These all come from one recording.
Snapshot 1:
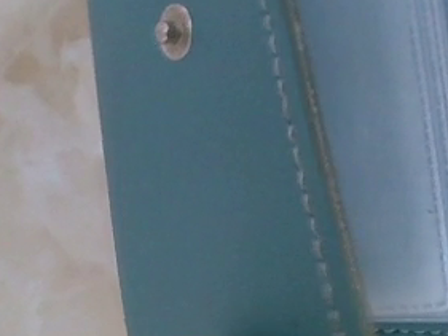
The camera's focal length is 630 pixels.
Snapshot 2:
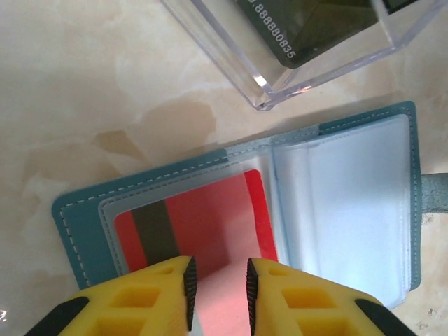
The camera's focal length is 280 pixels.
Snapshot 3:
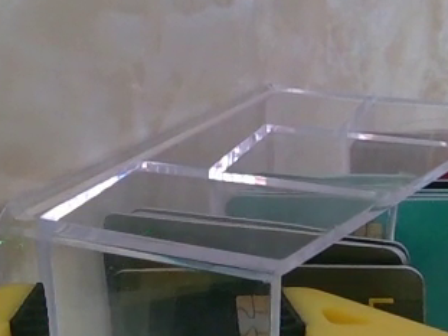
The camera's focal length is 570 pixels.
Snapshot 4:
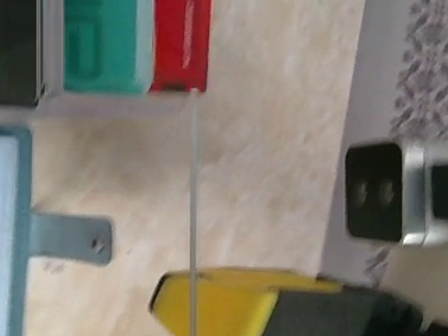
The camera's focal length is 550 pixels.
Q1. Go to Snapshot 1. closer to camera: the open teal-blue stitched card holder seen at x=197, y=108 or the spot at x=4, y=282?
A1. the open teal-blue stitched card holder seen at x=197, y=108

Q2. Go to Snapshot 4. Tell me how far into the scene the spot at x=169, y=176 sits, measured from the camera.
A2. 36 cm

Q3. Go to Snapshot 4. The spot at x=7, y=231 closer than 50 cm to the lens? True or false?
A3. true

